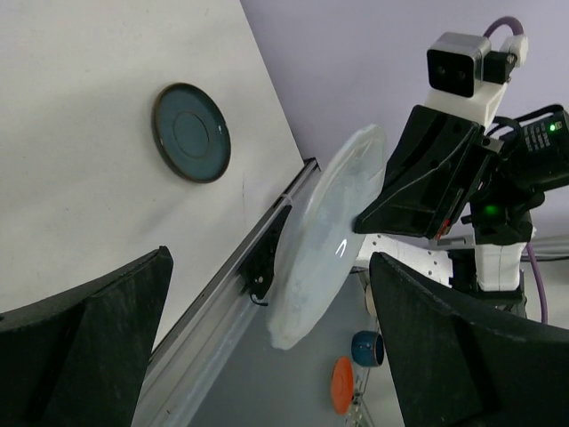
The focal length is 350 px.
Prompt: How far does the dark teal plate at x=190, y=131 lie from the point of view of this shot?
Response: 19.1in

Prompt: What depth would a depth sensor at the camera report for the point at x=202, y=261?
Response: 18.8in

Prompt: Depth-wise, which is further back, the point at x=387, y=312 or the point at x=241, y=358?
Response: The point at x=241, y=358

